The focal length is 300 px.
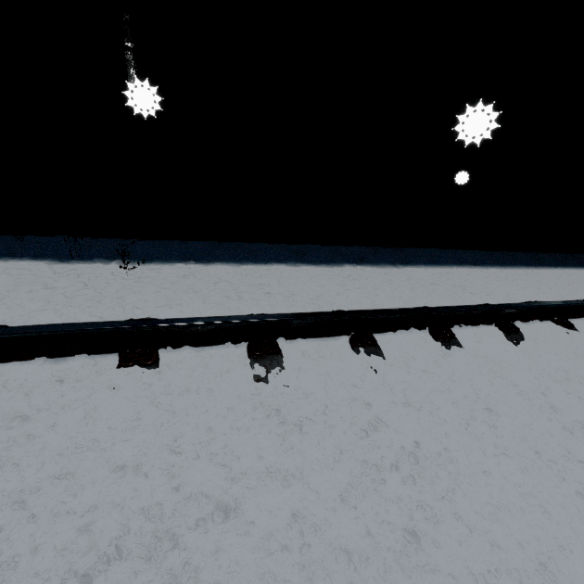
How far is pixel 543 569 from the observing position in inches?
55.6

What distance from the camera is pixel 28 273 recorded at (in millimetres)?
2495

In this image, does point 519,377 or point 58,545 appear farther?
point 519,377

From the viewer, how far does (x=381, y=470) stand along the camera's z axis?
168cm

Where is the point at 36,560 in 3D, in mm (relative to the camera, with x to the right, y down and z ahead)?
(-1001, 1054, 1164)

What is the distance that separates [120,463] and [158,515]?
13.0 inches

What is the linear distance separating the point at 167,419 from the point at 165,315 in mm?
847

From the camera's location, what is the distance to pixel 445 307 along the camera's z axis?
279cm

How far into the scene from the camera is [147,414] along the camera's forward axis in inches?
66.3

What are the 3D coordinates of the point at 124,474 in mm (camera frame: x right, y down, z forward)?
(-813, 887, 1443)

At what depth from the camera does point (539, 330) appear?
311 centimetres

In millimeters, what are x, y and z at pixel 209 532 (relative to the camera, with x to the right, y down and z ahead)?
(-372, 1082, 1332)

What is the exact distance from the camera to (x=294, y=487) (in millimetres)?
1524

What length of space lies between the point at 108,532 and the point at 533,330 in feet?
12.6

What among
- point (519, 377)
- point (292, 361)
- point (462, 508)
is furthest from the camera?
point (519, 377)

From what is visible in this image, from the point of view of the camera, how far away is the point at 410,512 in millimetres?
1518

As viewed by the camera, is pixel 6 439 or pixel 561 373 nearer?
pixel 6 439

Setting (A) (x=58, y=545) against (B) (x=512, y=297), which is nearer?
(A) (x=58, y=545)

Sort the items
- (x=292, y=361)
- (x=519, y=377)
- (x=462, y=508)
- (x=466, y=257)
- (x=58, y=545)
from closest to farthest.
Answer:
(x=58, y=545) → (x=462, y=508) → (x=292, y=361) → (x=519, y=377) → (x=466, y=257)

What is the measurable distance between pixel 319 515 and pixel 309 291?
1853 millimetres

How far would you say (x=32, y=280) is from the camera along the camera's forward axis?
2.43m

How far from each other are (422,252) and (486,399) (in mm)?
2678

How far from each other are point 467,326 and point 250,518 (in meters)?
2.55
